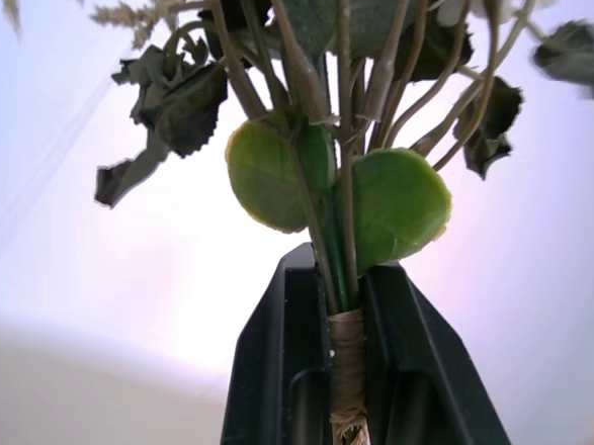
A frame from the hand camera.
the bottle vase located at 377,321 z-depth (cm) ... Bottle vase not visible
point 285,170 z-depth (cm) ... 7.7
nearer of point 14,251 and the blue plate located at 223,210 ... Not in the image
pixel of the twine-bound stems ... 347,353
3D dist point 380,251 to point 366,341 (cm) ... 1.7
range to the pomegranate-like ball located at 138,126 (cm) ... Can't see any pomegranate-like ball
